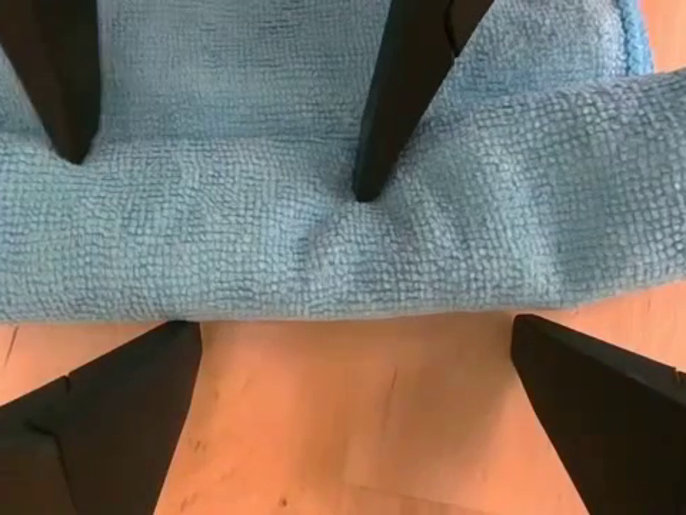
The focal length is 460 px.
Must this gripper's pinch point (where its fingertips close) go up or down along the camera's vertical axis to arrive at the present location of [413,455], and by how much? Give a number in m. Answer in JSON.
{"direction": "down", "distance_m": 0.028}

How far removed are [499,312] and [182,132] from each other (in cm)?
9.0

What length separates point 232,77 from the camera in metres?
0.114

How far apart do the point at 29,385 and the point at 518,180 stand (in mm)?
124

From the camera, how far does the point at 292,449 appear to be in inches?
4.33

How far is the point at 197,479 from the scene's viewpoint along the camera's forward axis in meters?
0.108

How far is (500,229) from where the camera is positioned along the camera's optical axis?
0.097m

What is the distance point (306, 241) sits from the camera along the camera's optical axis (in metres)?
0.099

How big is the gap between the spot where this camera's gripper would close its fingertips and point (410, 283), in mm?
20

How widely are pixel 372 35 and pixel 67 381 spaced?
10.3 centimetres

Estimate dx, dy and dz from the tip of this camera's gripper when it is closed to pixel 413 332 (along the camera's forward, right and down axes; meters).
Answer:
(0.006, 0.010, 0.000)

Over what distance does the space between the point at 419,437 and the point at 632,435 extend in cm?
4.8

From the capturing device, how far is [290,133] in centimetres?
11.3

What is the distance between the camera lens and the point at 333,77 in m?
0.115

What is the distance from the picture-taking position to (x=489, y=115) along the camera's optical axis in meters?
0.102

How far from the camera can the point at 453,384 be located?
0.114m

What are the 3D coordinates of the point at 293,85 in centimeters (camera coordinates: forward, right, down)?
(11.4, -1.2, -4.3)

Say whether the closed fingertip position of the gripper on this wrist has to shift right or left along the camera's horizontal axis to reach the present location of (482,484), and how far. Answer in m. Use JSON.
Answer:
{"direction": "right", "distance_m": 0.026}

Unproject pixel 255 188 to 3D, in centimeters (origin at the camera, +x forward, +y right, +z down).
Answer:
(10.3, -2.0, -1.5)

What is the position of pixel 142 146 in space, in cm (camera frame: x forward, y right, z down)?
(10.4, -4.6, -2.5)

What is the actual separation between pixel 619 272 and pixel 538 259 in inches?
0.72
